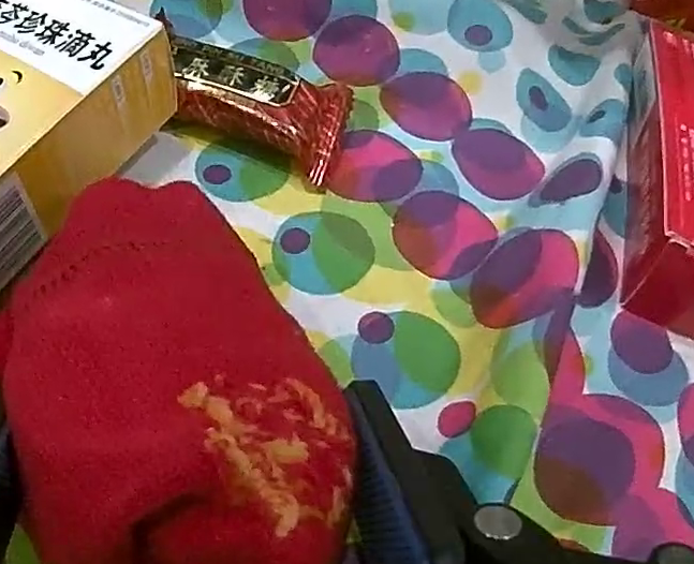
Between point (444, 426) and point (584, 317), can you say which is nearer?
point (444, 426)

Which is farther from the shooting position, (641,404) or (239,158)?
(239,158)

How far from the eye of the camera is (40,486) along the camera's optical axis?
8.1 centimetres

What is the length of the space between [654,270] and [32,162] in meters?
0.148

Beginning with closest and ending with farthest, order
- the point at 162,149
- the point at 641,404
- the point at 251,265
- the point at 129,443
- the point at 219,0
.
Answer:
the point at 129,443 < the point at 251,265 < the point at 641,404 < the point at 162,149 < the point at 219,0

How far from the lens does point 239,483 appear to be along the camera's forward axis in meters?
0.078

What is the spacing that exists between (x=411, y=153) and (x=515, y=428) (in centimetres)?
8.8

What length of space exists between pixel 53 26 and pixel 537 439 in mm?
145

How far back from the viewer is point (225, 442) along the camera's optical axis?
0.080m

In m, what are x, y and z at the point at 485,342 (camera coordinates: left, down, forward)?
(-0.032, 0.014, 0.148)

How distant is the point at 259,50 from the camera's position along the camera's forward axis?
20.3cm

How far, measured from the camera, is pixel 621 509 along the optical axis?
0.436ft

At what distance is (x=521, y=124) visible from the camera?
20.3 centimetres

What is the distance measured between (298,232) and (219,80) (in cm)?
4.6

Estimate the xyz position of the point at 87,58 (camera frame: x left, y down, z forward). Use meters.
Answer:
(0.056, -0.049, 0.131)

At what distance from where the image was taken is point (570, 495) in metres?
0.133

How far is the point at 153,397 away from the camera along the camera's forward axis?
84 millimetres

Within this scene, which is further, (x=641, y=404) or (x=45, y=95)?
(x=641, y=404)

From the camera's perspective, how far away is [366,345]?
14.8 centimetres

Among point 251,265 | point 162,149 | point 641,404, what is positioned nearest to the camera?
point 251,265

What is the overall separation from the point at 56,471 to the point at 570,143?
0.564 feet

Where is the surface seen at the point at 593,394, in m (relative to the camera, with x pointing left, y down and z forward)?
(-0.060, 0.027, 0.150)

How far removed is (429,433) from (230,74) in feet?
0.341
